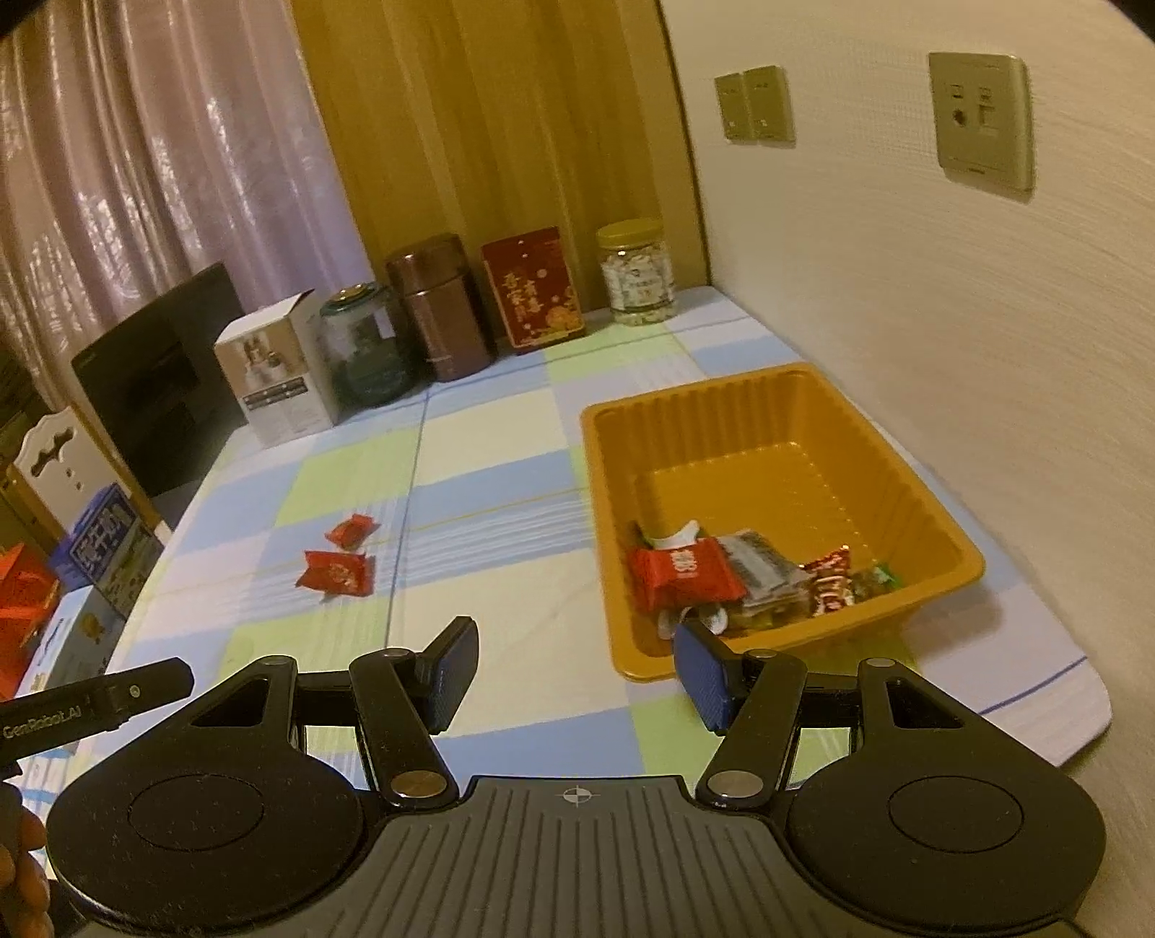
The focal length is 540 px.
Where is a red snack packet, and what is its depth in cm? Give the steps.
Pixel: (695, 574)
Edge pixels: (683, 547), (692, 605)
Size in pixels = √((692 − 683)² + (605 − 547)²) = 59 px
True size ≈ 3.5 cm
Distance = focal length × true size ÷ size in pixels = 540 × 3.5 ÷ 59 = 32.0 cm
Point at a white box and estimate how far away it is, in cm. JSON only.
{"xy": [271, 356], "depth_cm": 64.2}
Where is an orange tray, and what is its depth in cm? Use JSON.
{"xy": [767, 451], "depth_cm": 46.1}
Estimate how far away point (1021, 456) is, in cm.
27.4
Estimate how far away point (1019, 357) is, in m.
0.251
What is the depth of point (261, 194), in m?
1.250
